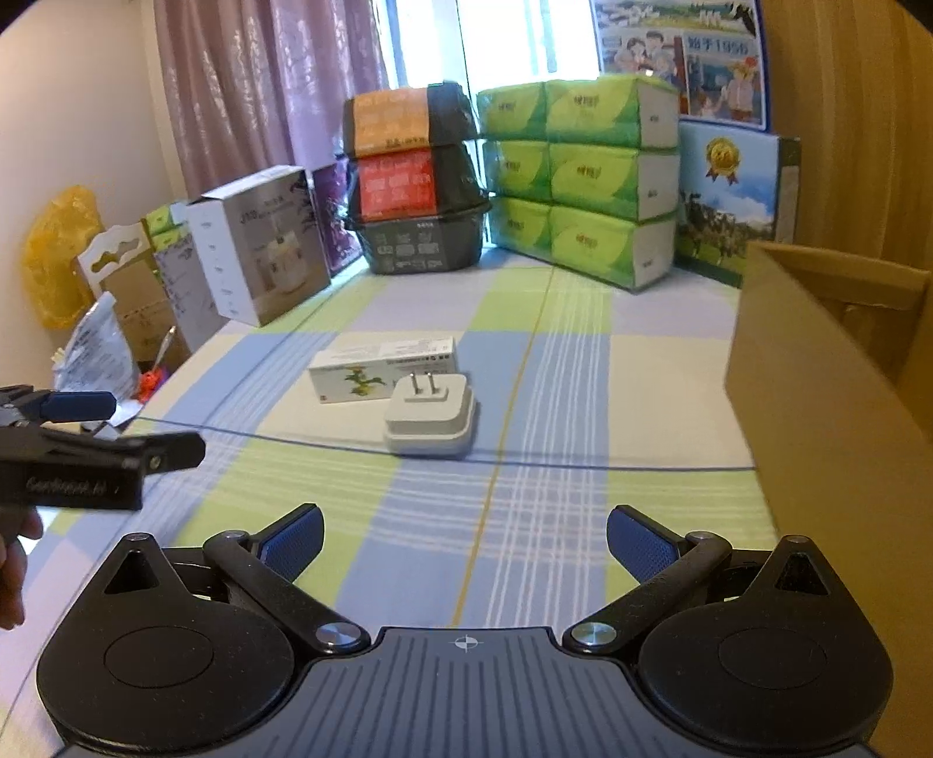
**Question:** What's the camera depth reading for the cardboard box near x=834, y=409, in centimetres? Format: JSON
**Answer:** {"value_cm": 15.1}

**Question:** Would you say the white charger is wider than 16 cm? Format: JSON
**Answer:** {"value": false}

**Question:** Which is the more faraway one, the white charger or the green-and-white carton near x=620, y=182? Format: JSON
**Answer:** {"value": "green-and-white carton"}

